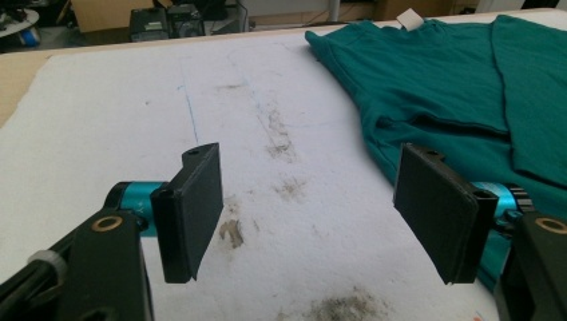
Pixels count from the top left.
Please estimate how far point 242,54 lies from point 466,119. Report lengths in mm. No need to be exact. Number only.
Answer: 228
Estimate the camera's range to point 111,118. Report lengths in mm. No need to be exact. Number only.
Answer: 221
How far is point 440,135 from me, looking through this camera (mm)? No need to be exact. Number only.
Answer: 201
From where the camera is, is point 330,68 the more distant one compared to point 440,51? Write 1 for yes and 0 for no.
Answer: 0
What's the camera depth reading for point 242,54 (mm)? No need to be exact. Number only.
Answer: 321
